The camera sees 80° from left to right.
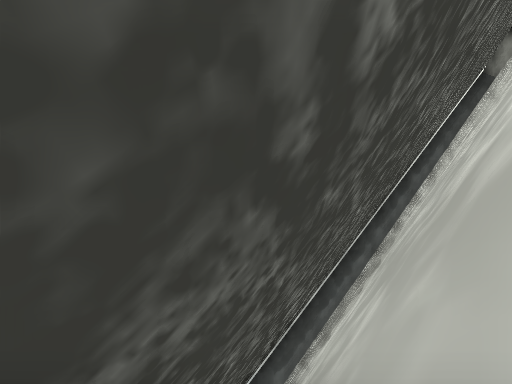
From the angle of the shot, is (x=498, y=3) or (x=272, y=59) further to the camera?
(x=498, y=3)

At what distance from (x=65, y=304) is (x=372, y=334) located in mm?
122

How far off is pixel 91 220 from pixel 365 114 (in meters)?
0.300

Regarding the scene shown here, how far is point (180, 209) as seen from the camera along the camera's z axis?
0.504ft

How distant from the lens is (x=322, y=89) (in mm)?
208

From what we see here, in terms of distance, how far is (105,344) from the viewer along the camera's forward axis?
0.169 meters

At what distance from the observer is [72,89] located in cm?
8.2

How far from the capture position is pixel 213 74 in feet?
0.393

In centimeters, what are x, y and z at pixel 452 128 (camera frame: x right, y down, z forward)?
(125.6, -40.6, 194.6)

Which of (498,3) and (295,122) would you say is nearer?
(295,122)

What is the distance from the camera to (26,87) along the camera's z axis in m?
0.073

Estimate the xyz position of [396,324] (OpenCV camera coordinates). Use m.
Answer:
(0.040, 0.037, 0.086)

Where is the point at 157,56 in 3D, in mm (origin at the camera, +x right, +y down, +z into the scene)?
(-31, -43, 96)

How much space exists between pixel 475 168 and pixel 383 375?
118mm

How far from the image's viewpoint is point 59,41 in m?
0.074

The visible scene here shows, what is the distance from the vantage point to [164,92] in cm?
10.6

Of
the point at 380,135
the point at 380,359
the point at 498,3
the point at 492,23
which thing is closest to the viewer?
the point at 380,359

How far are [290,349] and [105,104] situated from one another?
131.5 cm

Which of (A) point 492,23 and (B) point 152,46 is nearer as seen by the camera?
(B) point 152,46

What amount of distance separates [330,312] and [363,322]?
1.255 meters

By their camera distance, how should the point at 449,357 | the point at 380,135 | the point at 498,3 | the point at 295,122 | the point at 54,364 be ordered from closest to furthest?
the point at 449,357
the point at 54,364
the point at 295,122
the point at 380,135
the point at 498,3

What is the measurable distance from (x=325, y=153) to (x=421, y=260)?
7.51 inches

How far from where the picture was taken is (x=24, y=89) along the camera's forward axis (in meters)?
0.073
